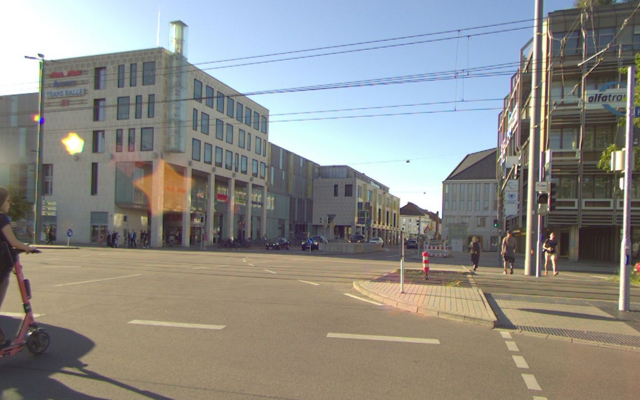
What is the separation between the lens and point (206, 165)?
59.6 meters

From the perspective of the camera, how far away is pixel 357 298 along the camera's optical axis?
895 centimetres

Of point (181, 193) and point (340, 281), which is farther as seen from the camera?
point (181, 193)

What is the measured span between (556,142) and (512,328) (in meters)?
39.6

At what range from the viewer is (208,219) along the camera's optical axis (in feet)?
196

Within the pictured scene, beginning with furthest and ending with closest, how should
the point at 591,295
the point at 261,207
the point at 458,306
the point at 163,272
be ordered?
the point at 261,207, the point at 163,272, the point at 591,295, the point at 458,306

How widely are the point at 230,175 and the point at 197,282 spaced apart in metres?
55.5

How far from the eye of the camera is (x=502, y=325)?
22.5 ft

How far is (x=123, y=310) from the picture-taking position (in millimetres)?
7061

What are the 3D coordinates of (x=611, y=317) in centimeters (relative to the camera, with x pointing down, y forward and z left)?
(189, 786, -487)

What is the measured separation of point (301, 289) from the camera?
1008 cm

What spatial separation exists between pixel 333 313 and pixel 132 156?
4917cm

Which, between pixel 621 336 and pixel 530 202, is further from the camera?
pixel 530 202

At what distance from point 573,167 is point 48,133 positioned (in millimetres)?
55996

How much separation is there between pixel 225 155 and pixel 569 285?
55.8 meters

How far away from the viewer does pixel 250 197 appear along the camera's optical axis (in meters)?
70.7

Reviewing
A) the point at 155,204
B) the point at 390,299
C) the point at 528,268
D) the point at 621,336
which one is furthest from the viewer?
the point at 155,204

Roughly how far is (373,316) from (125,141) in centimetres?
5059

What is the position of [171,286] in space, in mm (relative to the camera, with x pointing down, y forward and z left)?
(1827, 9978, 3276)

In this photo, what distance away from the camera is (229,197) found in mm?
64834

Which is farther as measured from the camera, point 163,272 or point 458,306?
point 163,272

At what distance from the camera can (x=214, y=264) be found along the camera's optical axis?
53.7 feet

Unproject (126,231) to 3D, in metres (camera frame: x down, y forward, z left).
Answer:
(3.14, 47.82, 20.41)
